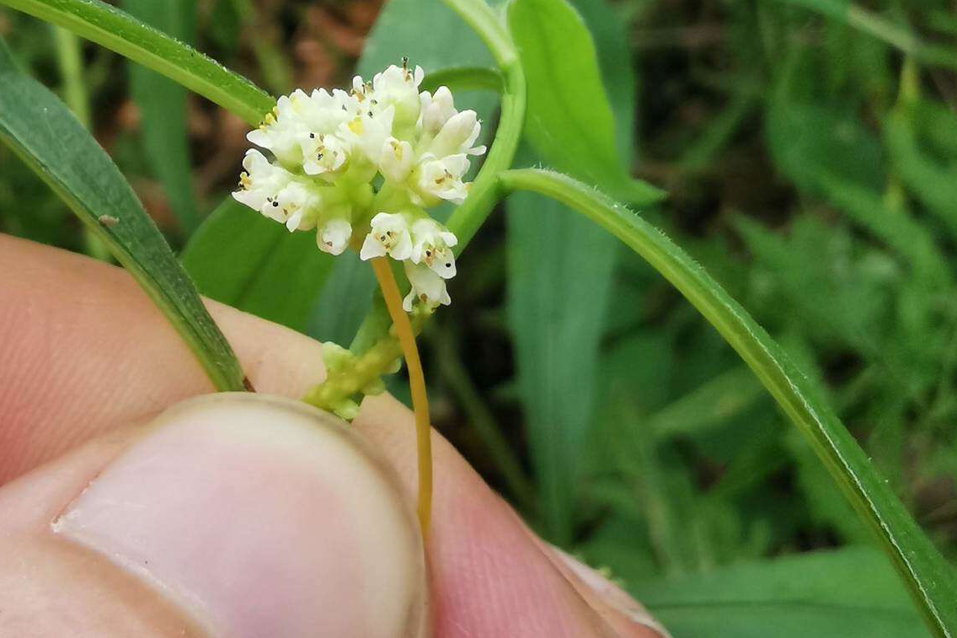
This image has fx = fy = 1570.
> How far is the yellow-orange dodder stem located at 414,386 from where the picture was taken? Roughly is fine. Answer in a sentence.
The yellow-orange dodder stem located at 414,386 lies at roughly 10 cm from the camera.
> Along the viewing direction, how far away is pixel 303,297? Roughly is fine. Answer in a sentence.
From where the picture was taken, pixel 303,297 is about 13 cm away.
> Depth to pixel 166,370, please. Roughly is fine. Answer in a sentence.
Pixel 166,370 is at a depth of 12 cm.
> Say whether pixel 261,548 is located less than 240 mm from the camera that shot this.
Yes
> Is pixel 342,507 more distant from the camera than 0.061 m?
Yes
